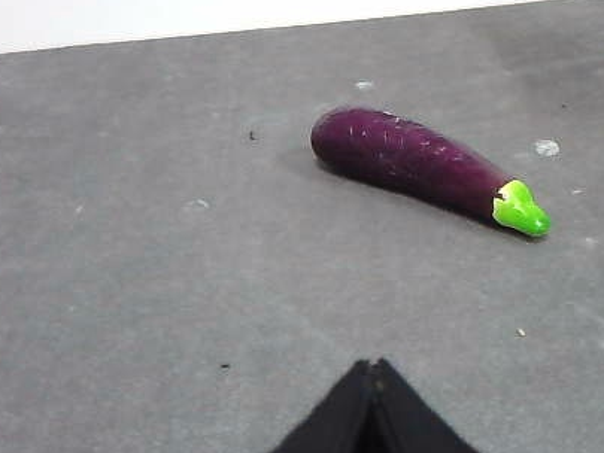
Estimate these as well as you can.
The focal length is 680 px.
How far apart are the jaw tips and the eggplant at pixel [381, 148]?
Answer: 29.2 centimetres.
